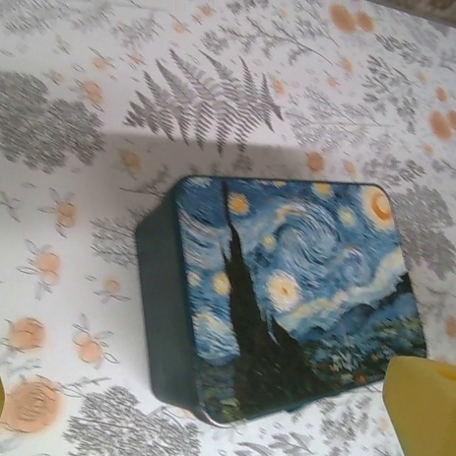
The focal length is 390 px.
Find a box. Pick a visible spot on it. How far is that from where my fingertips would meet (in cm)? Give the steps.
Where the fingertips would meet: at (192, 377), depth ≈ 9.4 cm
Box: at (286, 295), depth ≈ 21.4 cm
Forward = object depth - fingertip depth = 21.4 - 9.4 = 12.0 cm
Right of the fingertips ≈ 5.4 cm
Down from the fingertips ≈ -0.1 cm
Distance = √(forward² + right² + down²) = √(12.0² + 5.4² + (-0.1)²) = 13.2 cm
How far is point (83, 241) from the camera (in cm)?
25.0
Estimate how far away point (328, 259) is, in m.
0.235
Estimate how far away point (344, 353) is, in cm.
22.2
